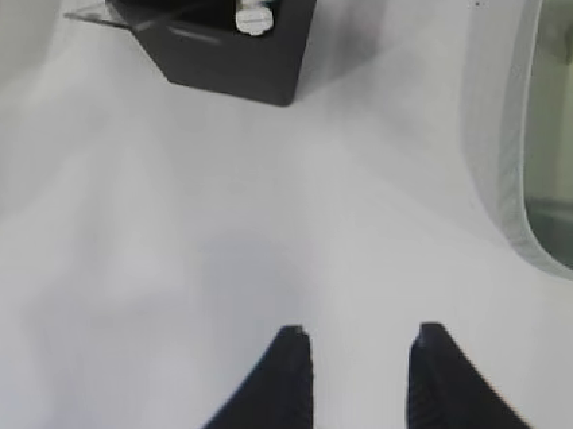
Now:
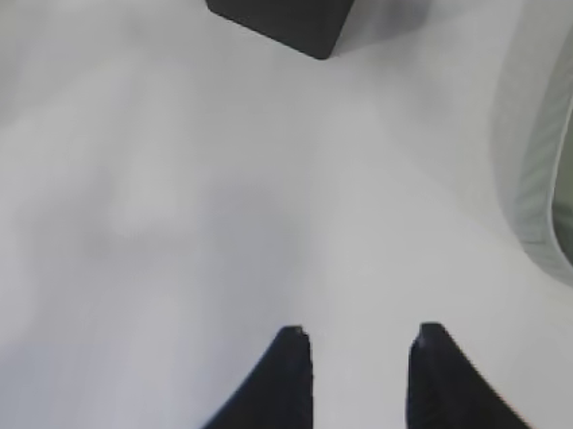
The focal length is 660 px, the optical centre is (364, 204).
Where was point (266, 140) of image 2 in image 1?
[246, 195]
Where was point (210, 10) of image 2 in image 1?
[169, 81]
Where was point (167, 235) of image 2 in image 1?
[168, 305]
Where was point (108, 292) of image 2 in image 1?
[121, 372]
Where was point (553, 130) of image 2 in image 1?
[514, 132]
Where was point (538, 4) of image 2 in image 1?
[484, 11]
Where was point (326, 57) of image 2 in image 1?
[289, 102]
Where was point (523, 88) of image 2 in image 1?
[486, 94]
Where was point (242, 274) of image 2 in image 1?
[247, 329]
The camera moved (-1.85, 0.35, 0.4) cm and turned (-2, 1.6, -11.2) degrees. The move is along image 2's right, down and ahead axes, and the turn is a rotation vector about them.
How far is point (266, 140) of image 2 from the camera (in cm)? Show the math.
Match in image 1: (246, 195)
Lens distortion: small
With the camera's turn undone = (246, 195) rotated by (2, -1.6, 11.2) degrees = (233, 147)
Parallax in x = 233 - 266 = -33 px
Pixels from centre = 233 - 364 = -131 px
Depth = (focal length × move right - pixels from centre × move ahead) / parallax = (660 × (-1.85) - (-131) × 0.4) / (-33) = (-1221 - (-52.4)) / (-33) = -1168.6 / (-33) = 35.4 cm
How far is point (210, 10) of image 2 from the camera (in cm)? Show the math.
Match in image 1: (169, 81)
Lens distortion: small
With the camera's turn undone = (169, 81) rotated by (2, -1.6, 11.2) degrees = (178, 18)
Parallax in x = 178 - 210 = -32 px
Pixels from centre = 178 - 364 = -186 px
Depth = (focal length × move right - pixels from centre × move ahead) / parallax = (660 × (-1.85) - (-186) × 0.4) / (-32) = (-1221 - (-74.4)) / (-32) = -1146.6 / (-32) = 35.8 cm
